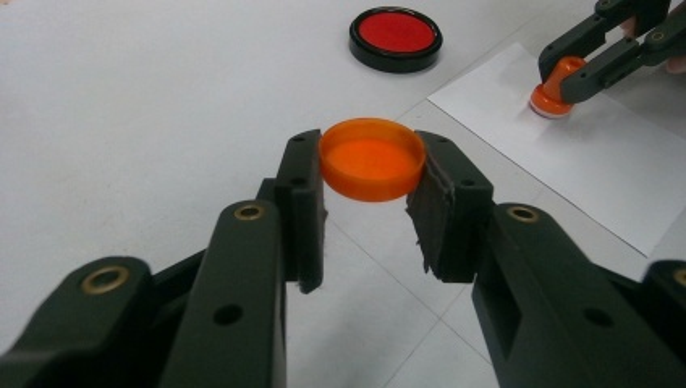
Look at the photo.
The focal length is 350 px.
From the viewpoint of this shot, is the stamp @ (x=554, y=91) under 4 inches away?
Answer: no
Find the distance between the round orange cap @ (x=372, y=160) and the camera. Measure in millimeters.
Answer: 109 millimeters from the camera.
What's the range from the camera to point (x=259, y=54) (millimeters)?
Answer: Close to 254 millimeters.
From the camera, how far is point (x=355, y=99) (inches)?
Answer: It's about 9.1 inches away.
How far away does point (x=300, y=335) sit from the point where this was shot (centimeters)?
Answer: 14.4 centimeters.
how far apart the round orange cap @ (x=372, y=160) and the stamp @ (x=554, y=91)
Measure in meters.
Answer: Approximately 0.175 meters.
